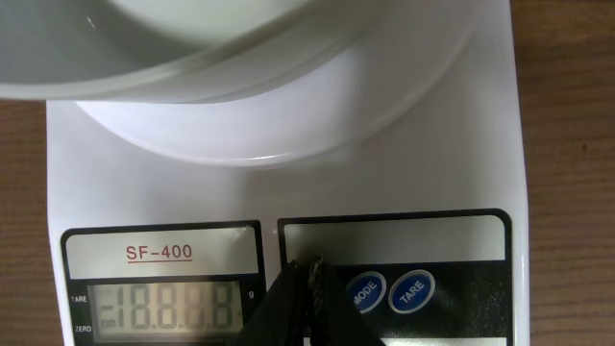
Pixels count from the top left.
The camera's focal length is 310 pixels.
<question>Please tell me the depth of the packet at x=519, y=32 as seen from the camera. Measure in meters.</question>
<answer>No packet in this image</answer>
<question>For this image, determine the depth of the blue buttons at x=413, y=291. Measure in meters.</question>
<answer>0.094</answer>
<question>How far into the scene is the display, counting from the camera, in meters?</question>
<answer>0.102</answer>
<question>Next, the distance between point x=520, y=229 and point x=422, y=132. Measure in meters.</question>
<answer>0.040</answer>
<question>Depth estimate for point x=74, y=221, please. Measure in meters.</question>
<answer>0.102</answer>
